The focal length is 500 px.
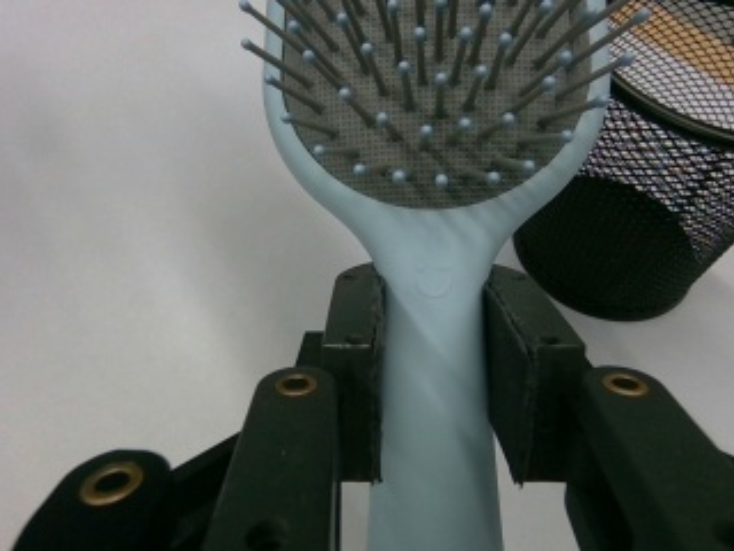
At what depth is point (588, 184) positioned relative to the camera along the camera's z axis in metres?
0.169

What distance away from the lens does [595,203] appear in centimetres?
17.1

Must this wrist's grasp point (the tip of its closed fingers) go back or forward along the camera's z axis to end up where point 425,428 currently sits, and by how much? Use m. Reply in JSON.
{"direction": "back", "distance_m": 0.030}

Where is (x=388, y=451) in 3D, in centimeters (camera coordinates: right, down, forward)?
(0.4, 2.9, 8.3)

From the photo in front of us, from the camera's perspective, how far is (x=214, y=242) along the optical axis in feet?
0.744

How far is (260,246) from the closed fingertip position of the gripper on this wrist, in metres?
0.131

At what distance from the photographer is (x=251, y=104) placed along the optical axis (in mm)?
286

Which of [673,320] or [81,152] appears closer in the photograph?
[673,320]

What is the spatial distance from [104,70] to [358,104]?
0.285 metres

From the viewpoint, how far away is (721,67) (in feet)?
0.593

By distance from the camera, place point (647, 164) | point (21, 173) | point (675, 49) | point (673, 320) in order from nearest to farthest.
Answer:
point (647, 164), point (675, 49), point (673, 320), point (21, 173)

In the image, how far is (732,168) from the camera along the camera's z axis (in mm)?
136

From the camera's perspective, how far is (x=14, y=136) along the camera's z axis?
0.264 meters

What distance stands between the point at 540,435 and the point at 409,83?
0.186ft

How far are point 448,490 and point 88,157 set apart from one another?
0.252m

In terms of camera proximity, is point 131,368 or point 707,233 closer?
point 707,233

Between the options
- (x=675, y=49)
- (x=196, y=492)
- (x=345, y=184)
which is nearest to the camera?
(x=196, y=492)

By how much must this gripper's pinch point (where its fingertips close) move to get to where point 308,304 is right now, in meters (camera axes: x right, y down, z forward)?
(-0.037, 0.005, 0.097)

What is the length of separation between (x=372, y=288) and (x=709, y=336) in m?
0.189

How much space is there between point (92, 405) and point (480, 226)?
163 mm

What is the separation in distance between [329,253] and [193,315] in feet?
0.205

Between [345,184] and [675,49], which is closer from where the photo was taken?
[345,184]

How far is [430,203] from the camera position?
82 millimetres

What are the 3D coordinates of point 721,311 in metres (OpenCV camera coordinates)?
(0.156, 0.016, 0.212)

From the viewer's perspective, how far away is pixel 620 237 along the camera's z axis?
174 mm

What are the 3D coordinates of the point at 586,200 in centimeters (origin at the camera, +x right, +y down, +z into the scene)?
(7.8, -2.7, 17.4)

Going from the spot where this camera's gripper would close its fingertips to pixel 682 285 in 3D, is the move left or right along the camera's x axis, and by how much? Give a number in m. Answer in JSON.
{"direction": "right", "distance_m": 0.114}
